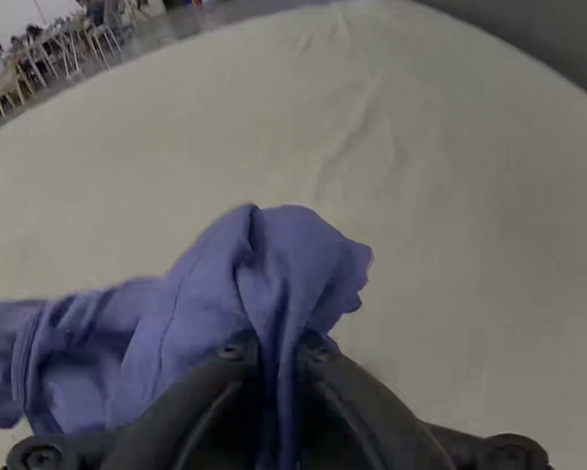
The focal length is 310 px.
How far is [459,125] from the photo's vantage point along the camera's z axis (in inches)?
14.87

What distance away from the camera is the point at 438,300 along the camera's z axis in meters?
0.25

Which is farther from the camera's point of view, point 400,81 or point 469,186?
point 400,81

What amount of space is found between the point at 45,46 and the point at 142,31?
1.81 m

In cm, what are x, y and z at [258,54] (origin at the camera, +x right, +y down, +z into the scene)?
(-8.0, -42.9, 65.9)

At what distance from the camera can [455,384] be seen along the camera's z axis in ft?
0.67

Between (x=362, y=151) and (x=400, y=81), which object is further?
(x=400, y=81)

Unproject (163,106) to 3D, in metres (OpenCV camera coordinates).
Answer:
(-0.268, -0.262, 0.570)

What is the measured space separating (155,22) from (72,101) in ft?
18.27

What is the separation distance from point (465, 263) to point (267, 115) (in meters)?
0.36

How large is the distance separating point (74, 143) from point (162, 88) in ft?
0.81

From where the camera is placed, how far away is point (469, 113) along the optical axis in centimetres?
39.1

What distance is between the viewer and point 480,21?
58.6cm

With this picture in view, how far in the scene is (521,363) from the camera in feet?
0.65

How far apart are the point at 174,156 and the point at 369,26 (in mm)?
623

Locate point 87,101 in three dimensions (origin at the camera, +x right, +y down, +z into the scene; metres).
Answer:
(-0.621, -0.392, 0.745)

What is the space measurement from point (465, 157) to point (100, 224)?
48.5 cm

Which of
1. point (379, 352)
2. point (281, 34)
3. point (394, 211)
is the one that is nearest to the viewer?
point (379, 352)

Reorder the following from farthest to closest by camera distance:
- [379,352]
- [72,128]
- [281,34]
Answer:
[281,34]
[72,128]
[379,352]

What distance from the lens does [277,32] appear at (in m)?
0.77

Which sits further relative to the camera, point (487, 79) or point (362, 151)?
point (487, 79)

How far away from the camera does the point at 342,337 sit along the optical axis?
0.24 meters

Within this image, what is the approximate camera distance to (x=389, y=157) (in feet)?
1.18
